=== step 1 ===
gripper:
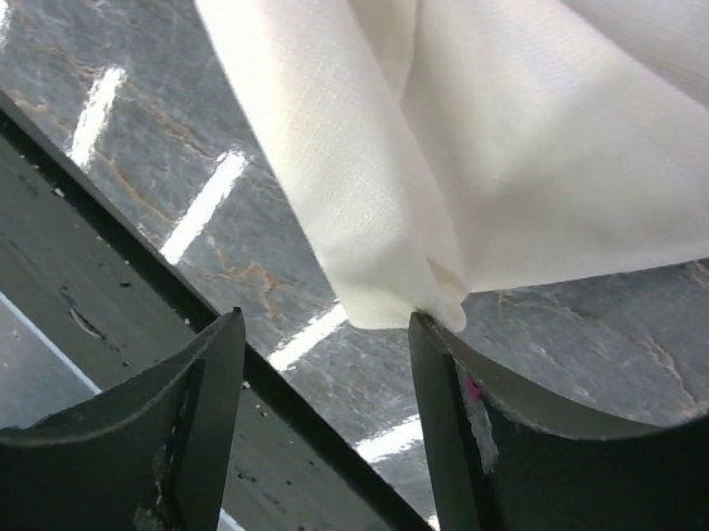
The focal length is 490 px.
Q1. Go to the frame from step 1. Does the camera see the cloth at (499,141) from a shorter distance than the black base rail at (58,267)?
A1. Yes.

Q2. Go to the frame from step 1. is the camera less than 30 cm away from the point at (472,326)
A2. Yes.

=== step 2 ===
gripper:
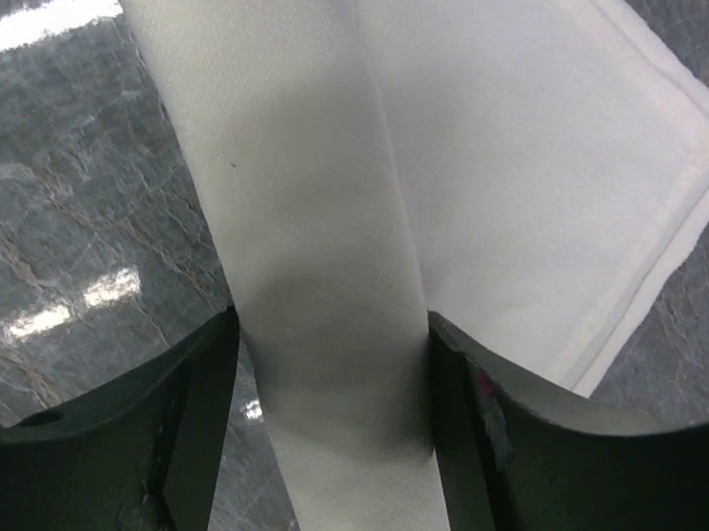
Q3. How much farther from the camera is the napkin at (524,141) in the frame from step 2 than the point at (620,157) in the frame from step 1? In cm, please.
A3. 3.7

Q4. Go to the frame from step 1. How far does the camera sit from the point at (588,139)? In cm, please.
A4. 12.2

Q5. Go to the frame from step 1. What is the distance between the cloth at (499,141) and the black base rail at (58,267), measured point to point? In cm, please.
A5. 24.6

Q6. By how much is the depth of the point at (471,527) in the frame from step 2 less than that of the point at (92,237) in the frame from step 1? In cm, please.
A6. 14.7

